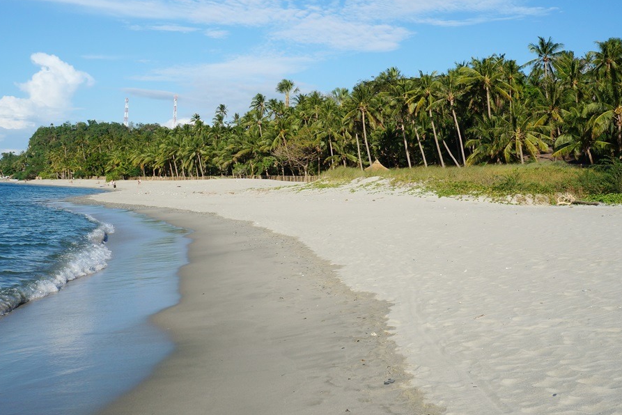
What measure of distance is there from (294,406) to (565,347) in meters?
3.08

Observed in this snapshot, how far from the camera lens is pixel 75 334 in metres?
8.41

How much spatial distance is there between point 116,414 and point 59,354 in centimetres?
262

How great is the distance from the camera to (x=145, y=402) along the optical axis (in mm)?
5682

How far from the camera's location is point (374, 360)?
619 cm

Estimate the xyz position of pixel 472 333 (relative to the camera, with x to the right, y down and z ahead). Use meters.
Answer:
(2.07, 1.60, 6.65)

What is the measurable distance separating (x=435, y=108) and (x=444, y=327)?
155 feet

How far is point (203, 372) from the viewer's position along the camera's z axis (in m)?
6.45

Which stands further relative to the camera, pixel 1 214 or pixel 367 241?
pixel 1 214

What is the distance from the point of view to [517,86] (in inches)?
2028

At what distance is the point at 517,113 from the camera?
47236mm

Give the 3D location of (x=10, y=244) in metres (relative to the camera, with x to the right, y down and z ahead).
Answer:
(-10.82, 1.32, 18.77)

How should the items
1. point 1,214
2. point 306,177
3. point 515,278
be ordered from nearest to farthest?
point 515,278
point 1,214
point 306,177

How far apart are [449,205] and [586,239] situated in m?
11.9

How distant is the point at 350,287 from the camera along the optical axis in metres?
10.1

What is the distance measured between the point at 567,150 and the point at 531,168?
45.7ft

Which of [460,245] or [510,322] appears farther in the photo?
[460,245]

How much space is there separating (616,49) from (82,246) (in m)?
48.7

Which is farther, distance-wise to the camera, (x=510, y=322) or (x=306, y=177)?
(x=306, y=177)

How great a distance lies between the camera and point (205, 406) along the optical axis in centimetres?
541

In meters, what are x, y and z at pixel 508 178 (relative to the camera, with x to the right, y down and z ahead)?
(10.60, -1.56, 27.35)

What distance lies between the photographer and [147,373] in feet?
21.6

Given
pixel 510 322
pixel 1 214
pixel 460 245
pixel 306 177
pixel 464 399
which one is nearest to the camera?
pixel 464 399
